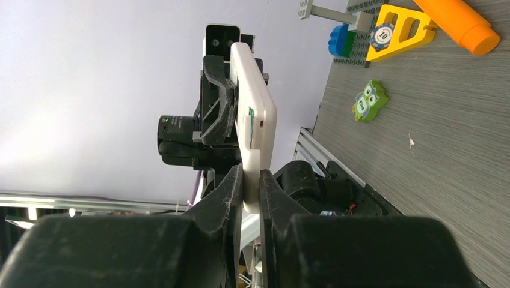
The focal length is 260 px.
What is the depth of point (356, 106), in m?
0.484
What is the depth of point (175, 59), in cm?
64.6
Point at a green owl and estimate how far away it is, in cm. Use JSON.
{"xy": [372, 99], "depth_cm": 44.3}
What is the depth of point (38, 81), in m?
0.611
